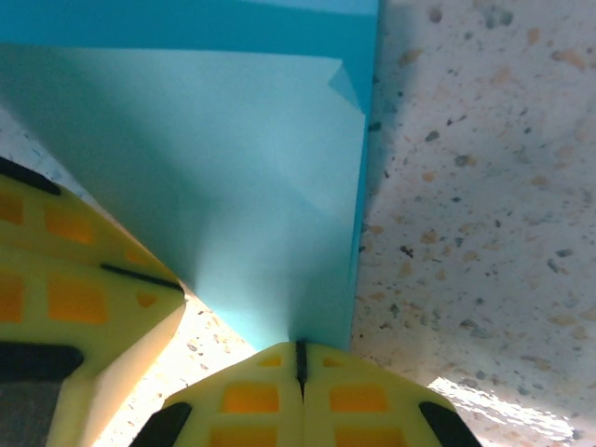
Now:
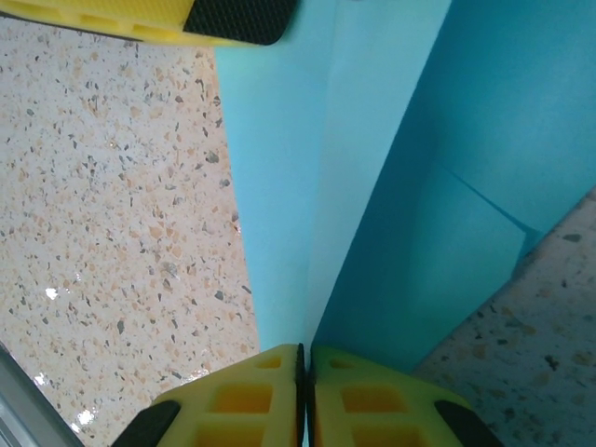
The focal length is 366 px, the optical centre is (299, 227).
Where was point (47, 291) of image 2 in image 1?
hidden
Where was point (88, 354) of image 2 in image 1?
hidden
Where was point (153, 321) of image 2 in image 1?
hidden
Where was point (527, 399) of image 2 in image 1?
[402, 291]
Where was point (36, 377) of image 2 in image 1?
hidden
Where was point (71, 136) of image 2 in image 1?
out of view
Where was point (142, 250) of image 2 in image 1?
hidden
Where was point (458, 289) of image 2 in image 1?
[304, 215]
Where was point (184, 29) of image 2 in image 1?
moved
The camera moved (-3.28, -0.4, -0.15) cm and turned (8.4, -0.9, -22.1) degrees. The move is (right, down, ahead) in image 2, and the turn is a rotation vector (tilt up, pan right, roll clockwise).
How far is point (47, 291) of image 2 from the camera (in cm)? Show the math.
In image 1: hidden, so can't triangulate
Depth ≈ 14.9 cm
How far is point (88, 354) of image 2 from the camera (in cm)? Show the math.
In image 1: hidden, so can't triangulate
Depth ≈ 14.1 cm
